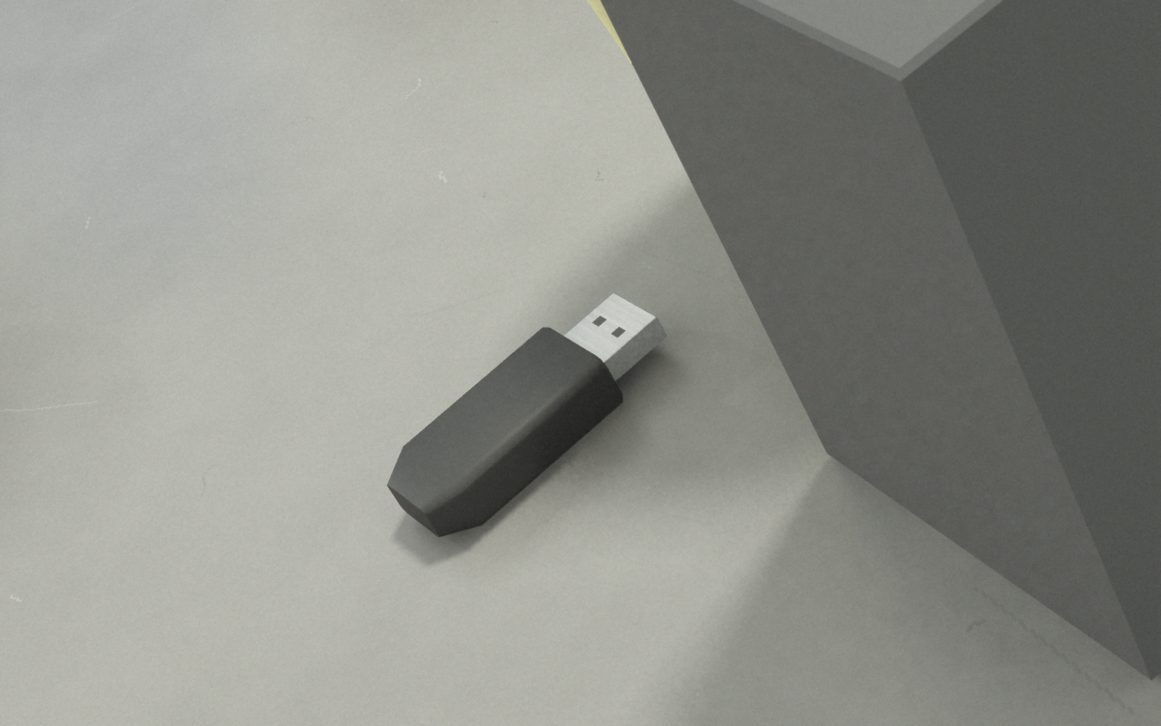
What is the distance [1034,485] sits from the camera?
296 millimetres

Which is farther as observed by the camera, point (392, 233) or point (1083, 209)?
point (392, 233)

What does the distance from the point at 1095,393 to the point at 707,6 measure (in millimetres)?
62

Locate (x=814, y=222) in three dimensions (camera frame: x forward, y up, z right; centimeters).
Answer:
(30.0, 1.7, 2.8)

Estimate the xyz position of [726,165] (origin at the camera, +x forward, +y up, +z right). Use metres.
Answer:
(0.313, 0.025, 0.018)

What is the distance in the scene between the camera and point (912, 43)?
253 millimetres

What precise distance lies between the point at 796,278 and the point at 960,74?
69 millimetres

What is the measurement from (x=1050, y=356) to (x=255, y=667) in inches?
5.99

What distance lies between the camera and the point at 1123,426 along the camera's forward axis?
28.7 centimetres

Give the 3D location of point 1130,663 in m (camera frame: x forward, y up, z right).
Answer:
(0.310, -0.037, 0.068)

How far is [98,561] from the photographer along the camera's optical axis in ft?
1.364

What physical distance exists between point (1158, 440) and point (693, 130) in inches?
2.73

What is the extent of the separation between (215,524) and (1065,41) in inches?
7.69

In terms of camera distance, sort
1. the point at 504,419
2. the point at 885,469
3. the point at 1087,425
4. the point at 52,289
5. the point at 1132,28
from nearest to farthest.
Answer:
the point at 1132,28 → the point at 1087,425 → the point at 885,469 → the point at 504,419 → the point at 52,289

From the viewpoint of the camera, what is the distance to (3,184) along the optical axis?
52.4cm

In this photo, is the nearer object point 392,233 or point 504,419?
point 504,419

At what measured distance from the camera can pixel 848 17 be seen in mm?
261

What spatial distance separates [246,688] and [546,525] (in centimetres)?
5.1

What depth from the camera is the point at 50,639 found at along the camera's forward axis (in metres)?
0.406

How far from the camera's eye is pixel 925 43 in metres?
0.252

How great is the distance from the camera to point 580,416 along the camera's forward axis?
15.12 inches

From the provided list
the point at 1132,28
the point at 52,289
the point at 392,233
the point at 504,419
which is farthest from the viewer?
the point at 52,289
